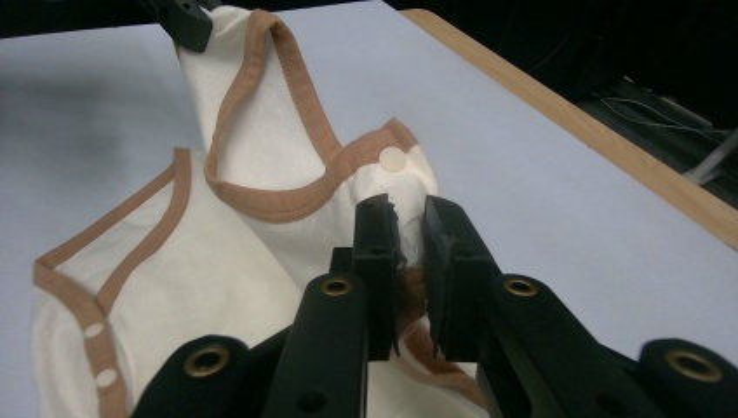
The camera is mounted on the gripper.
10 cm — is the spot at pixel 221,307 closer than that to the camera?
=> No
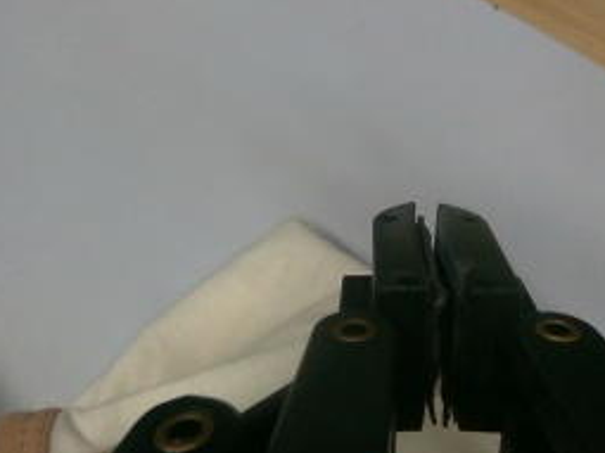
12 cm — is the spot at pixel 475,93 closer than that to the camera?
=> No
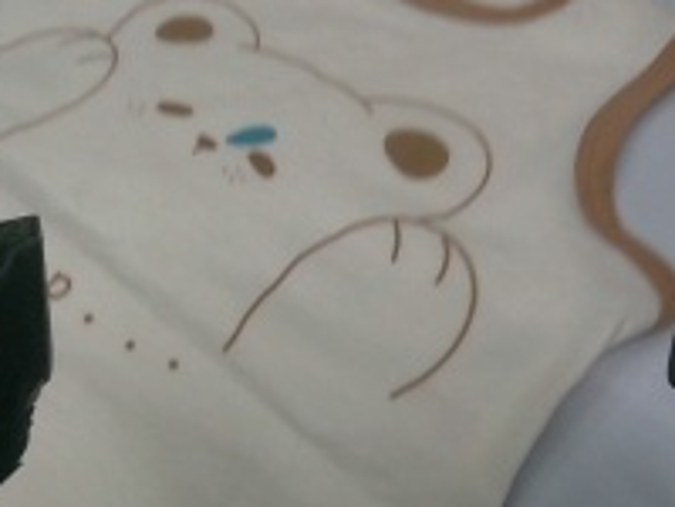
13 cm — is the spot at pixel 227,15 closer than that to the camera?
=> No
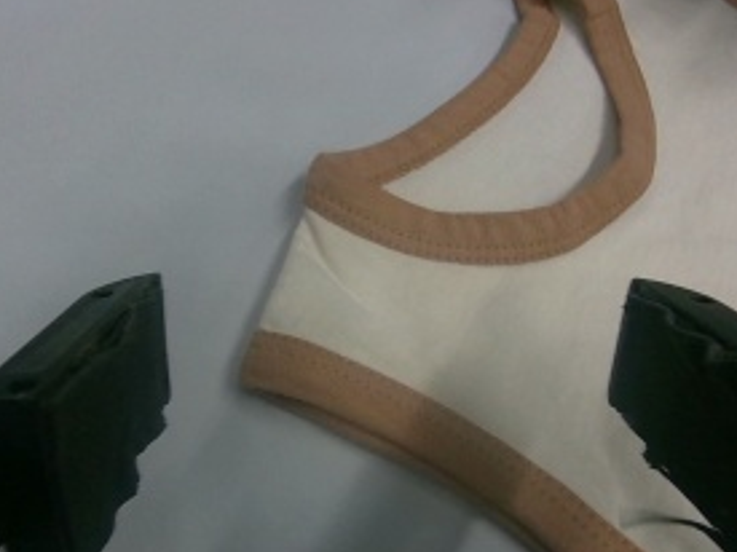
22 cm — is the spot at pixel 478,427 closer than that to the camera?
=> Yes
